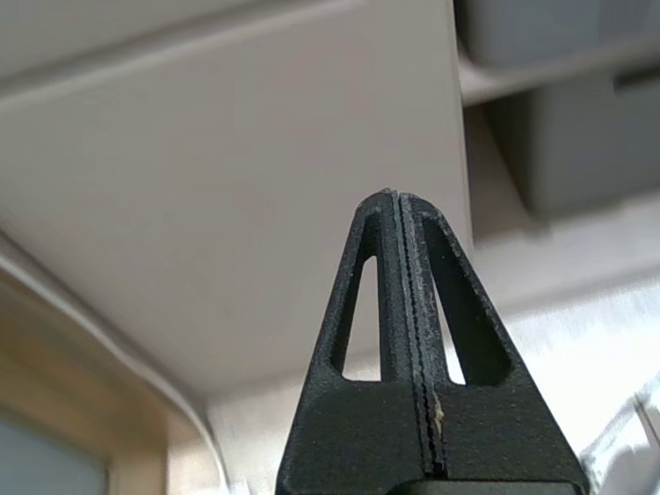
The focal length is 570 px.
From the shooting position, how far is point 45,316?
0.55 meters

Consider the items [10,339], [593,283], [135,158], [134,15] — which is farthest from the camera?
[593,283]

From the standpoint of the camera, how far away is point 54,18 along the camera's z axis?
35.1cm

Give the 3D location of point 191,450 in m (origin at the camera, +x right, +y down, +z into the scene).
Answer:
(-0.204, 0.298, 0.853)

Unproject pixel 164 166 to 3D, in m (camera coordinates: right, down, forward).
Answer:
(-0.128, -0.063, 0.446)

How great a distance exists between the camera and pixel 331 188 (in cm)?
50.0

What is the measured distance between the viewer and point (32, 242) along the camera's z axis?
1.614ft

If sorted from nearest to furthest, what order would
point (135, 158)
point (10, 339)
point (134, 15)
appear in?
point (134, 15), point (135, 158), point (10, 339)

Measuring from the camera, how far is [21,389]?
598mm

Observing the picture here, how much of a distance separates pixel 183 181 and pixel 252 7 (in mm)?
154

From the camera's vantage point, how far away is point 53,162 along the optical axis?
0.43 metres

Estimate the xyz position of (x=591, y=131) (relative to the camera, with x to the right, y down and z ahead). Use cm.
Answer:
(31.3, -14.0, 67.3)

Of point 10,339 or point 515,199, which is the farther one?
point 515,199

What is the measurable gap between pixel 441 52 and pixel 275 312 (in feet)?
1.15

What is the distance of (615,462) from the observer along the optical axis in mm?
678

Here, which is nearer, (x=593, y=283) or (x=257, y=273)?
(x=257, y=273)

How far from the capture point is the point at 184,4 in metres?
0.36

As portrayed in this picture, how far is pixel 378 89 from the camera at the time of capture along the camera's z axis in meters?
0.42

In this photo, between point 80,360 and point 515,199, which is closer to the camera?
point 80,360

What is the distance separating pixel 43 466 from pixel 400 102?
1.781 feet

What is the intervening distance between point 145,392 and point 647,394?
0.63m

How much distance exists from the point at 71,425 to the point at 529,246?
2.101 ft

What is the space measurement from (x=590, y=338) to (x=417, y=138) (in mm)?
461
